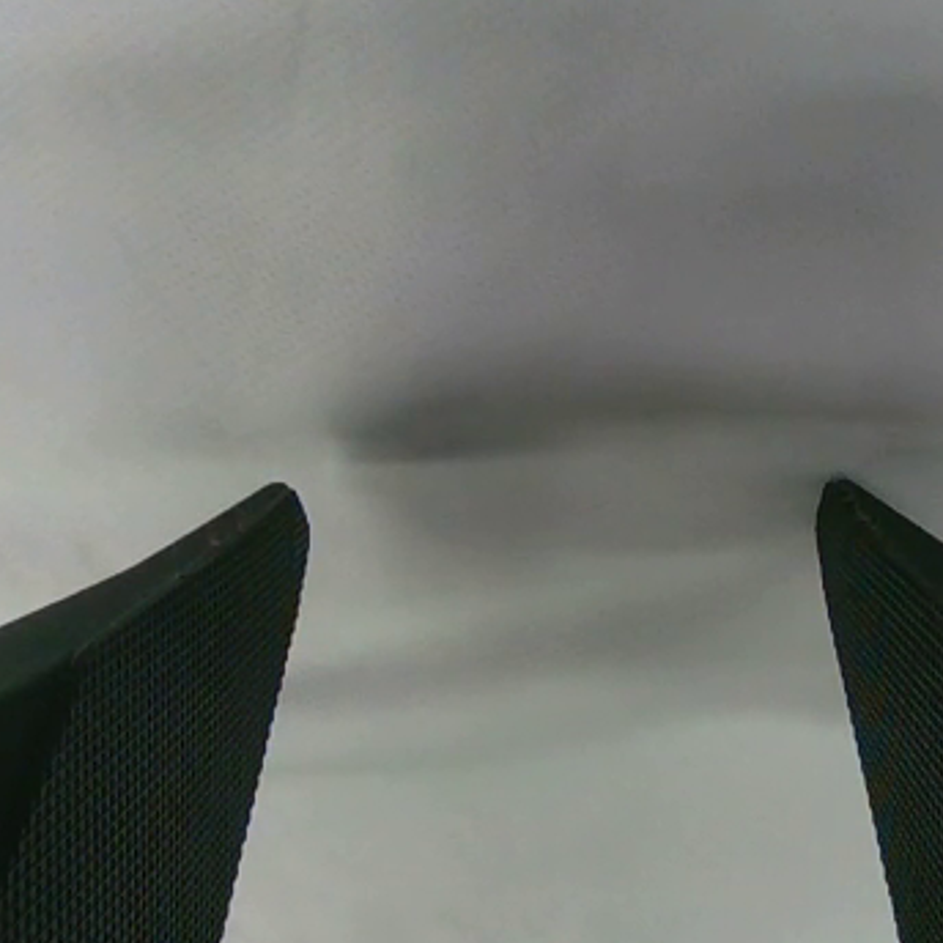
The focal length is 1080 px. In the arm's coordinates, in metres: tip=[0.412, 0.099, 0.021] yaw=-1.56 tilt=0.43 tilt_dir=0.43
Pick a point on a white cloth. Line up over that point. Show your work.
White cloth: pixel (746, 100)
Going straight down, the gripper lands at: (565, 482)
Error right in the picture: about 0.024 m
Error up in the picture: about 0.056 m
Picture right, in the arm's axes = (cos(yaw), sin(yaw)) = (cos(-1.56), sin(-1.56)) = (0.011, -1.000)
Picture up, in the arm's axes = (-sin(yaw), cos(yaw)) = (1.000, 0.011)
Move = error right * picture right + error up * picture up = 0.024 * (0.011, -1.000) + 0.056 * (1.000, 0.011) = (0.056, -0.023) m
Goal = tip + move = (0.412, 0.099) + (0.056, -0.023) = (0.468, 0.076) m
Distance to move = sqrt(0.056^2 + (-0.023)^2) = 0.061 m
Lined up to begin with (within 0.02 m)? 0.061 >= 0.02, so no
